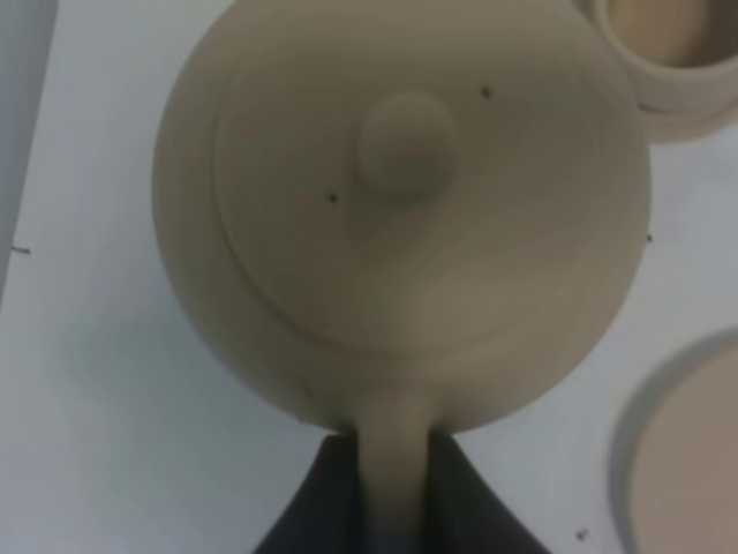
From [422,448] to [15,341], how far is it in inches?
10.43

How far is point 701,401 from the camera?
0.25 meters

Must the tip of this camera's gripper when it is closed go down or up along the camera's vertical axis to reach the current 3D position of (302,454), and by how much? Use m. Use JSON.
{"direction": "down", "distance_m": 0.040}

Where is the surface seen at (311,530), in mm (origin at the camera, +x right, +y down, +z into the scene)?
(-8, 31, 88)

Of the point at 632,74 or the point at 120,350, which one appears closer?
the point at 632,74

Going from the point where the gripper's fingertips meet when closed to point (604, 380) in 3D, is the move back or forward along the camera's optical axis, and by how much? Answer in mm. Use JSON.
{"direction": "forward", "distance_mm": 135}

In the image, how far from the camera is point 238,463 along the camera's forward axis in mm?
295

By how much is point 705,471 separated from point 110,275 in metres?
0.25

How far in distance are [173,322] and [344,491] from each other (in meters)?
0.22

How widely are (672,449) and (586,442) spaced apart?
29 mm

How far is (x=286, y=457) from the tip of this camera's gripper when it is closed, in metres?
0.18

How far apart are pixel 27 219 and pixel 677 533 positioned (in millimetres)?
290

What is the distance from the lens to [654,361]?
255mm

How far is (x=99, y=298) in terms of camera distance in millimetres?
304

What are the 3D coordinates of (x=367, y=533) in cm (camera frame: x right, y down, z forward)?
(-0.1, 3.7, 10.3)

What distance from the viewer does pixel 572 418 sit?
10.29 inches

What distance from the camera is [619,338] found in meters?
0.26

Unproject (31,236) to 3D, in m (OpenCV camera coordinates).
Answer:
(-0.151, -0.020, 0.310)

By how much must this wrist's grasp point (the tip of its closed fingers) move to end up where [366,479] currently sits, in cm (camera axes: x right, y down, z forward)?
(-0.5, -0.1, -1.9)

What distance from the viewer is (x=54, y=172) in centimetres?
30.6

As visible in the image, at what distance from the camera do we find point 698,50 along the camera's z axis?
23.8 cm

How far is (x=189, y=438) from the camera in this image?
302mm

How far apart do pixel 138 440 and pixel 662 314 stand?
0.722ft

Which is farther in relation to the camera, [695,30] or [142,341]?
[142,341]
